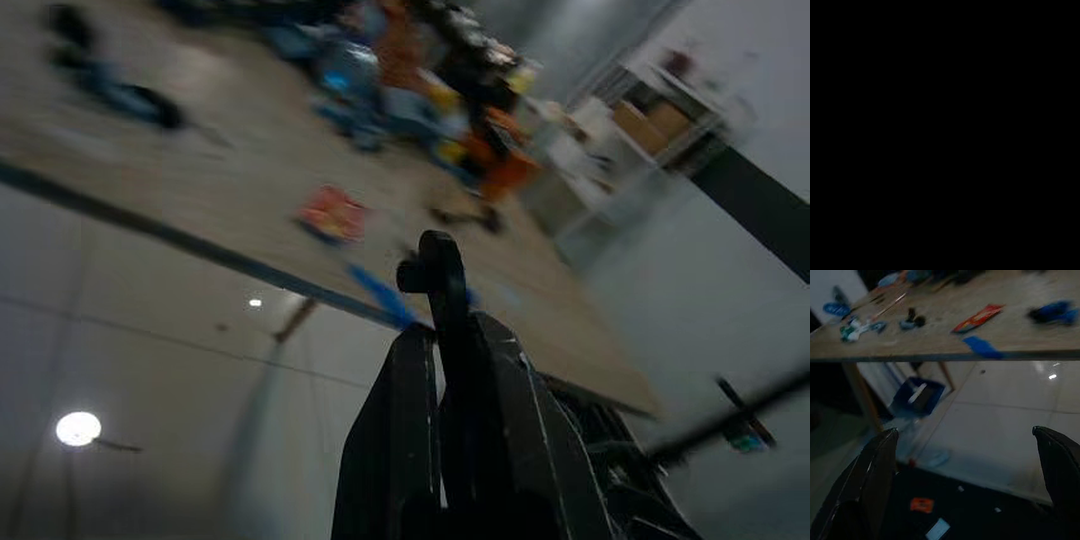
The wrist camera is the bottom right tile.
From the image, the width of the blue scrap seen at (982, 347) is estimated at 2.0 centimeters.
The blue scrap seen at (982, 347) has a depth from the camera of 28.2 centimeters.
